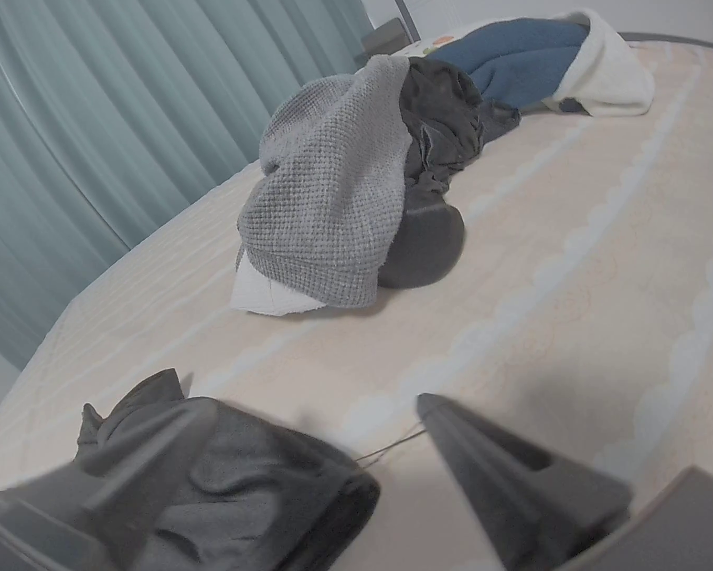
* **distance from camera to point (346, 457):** 0.098 m
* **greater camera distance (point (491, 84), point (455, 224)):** Point (491, 84)
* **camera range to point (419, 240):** 0.145 m
